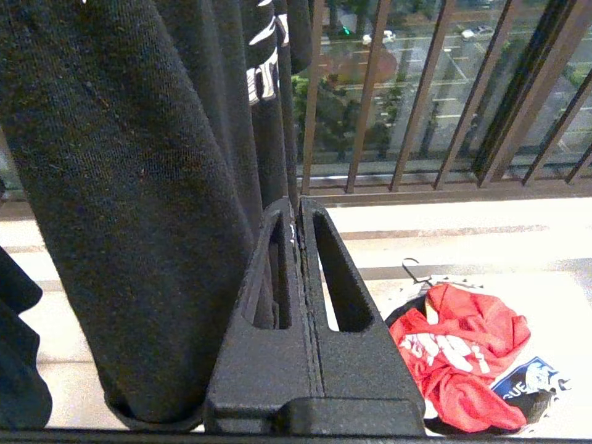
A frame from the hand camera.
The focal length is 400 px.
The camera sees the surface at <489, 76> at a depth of 37.8 in.
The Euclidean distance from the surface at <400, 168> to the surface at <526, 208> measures 15.3 in.
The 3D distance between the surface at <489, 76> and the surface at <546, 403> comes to 27.3 in.
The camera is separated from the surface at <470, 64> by 37.1 in.
